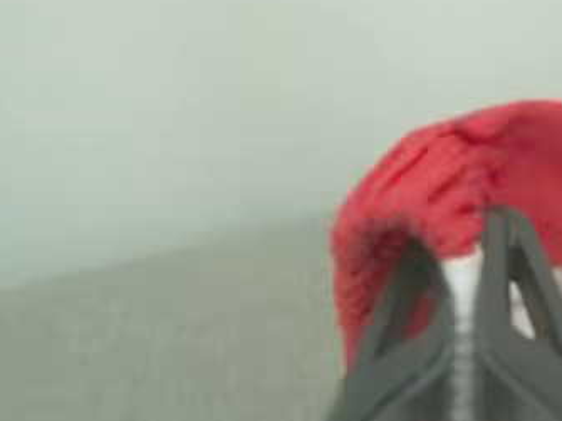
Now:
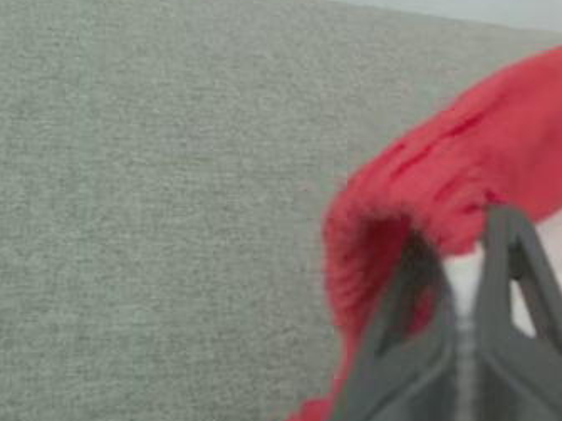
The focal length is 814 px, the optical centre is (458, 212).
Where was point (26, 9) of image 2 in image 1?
[104, 324]
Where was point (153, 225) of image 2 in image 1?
out of view
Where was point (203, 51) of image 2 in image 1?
[249, 310]
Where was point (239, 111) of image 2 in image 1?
[291, 356]
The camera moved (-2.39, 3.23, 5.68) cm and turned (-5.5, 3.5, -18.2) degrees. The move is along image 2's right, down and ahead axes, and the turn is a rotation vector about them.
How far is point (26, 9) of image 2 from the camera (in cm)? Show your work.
Match in image 1: (104, 324)
Lens distortion: too large to triangulate
Estimated depth: about 26.8 cm
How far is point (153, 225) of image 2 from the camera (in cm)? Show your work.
Match in image 1: out of view, so can't triangulate
Estimated depth: about 20.4 cm
